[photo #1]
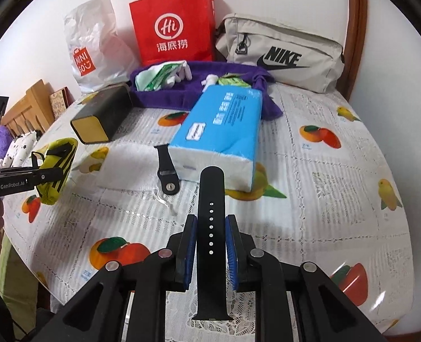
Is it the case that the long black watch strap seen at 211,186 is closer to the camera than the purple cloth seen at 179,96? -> yes
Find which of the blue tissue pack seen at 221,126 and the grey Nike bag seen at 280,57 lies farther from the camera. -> grey Nike bag
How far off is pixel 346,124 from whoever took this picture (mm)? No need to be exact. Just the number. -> 287
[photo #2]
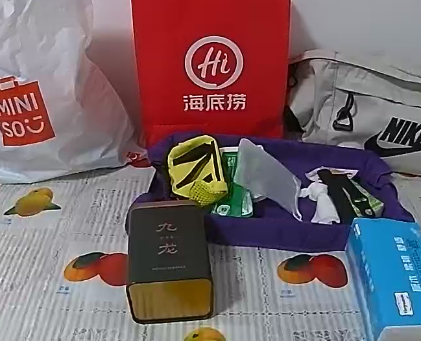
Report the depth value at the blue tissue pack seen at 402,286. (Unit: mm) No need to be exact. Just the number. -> 342
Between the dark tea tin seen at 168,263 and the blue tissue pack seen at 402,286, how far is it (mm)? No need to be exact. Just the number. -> 227
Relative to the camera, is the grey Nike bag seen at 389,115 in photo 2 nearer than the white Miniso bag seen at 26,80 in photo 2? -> no
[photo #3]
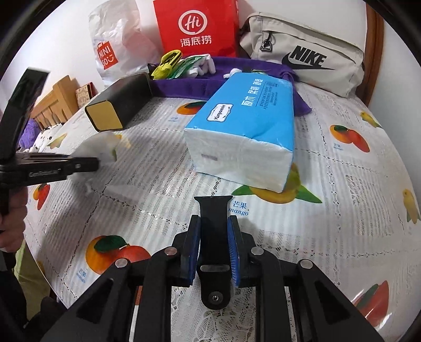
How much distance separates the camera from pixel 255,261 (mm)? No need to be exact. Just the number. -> 72
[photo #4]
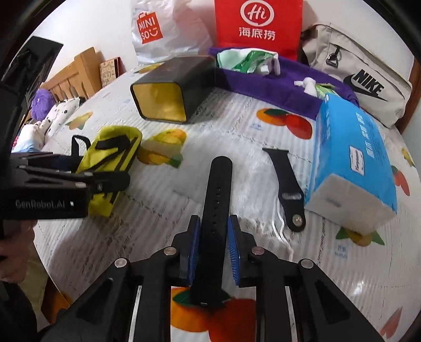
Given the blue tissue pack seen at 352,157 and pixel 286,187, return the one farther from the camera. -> pixel 286,187
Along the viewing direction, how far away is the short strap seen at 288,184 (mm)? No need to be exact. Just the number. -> 141
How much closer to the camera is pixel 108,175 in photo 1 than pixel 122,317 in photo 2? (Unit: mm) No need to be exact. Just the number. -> 156
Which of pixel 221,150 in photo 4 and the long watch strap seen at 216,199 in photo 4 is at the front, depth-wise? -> long watch strap seen at 216,199 in photo 4
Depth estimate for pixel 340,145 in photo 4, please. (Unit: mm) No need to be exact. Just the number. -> 100
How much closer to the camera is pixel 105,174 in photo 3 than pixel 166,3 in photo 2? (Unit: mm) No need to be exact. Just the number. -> 359
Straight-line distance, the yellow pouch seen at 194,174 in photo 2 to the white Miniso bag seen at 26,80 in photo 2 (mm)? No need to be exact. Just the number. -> 258
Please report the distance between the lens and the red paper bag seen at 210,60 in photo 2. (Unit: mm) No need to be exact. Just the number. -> 582
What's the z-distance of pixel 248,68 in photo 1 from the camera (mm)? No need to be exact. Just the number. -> 389
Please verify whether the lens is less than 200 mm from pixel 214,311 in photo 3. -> yes
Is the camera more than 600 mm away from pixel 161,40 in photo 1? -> no
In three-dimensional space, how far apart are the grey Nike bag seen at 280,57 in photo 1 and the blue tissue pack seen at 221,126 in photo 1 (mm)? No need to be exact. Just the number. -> 335
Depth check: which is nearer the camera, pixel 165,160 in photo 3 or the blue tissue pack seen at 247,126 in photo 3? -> blue tissue pack seen at 247,126 in photo 3
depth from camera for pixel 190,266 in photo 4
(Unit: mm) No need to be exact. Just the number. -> 70
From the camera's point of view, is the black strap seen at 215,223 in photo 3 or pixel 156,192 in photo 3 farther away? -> pixel 156,192 in photo 3
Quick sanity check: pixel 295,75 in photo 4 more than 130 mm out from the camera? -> yes
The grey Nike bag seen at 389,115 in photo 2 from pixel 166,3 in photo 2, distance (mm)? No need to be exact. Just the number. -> 375
